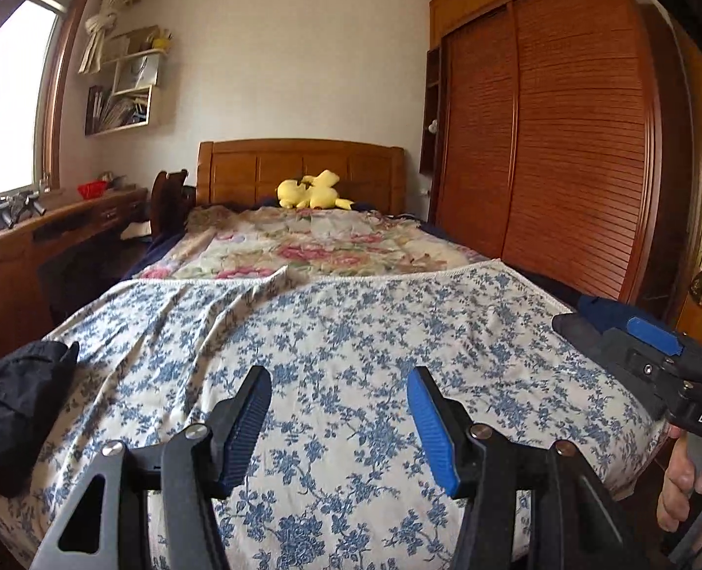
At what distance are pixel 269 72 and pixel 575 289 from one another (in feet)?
7.189

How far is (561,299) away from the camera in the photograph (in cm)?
76.4

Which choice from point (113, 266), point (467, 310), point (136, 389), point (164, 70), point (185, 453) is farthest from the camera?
point (164, 70)

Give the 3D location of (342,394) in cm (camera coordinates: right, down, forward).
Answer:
(-1.3, 17.8, 46.6)

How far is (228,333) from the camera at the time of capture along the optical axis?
0.599 m

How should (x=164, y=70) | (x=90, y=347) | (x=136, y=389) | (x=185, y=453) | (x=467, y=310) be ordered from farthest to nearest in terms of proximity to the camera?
(x=164, y=70) > (x=467, y=310) > (x=90, y=347) > (x=136, y=389) > (x=185, y=453)

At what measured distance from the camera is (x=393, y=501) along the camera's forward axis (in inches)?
10.64

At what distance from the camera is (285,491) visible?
27.5 cm

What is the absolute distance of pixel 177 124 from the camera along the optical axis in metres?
1.663

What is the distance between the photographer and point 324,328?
26.03 inches

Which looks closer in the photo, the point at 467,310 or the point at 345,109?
the point at 467,310

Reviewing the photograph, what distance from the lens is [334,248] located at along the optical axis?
1.304 metres

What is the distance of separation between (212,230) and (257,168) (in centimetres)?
68.9

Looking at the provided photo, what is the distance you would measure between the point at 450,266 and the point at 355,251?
16.14 inches

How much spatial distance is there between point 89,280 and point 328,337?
4.024 feet

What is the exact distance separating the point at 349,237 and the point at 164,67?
6.243 feet

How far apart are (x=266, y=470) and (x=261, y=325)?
38.4cm

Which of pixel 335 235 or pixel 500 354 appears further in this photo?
pixel 335 235

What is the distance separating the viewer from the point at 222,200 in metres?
1.842

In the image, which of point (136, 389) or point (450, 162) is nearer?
point (136, 389)

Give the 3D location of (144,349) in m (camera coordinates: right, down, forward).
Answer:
(-0.416, 0.127, 0.493)

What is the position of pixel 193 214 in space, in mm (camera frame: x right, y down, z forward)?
(-898, -413, 1525)

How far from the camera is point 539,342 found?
617mm
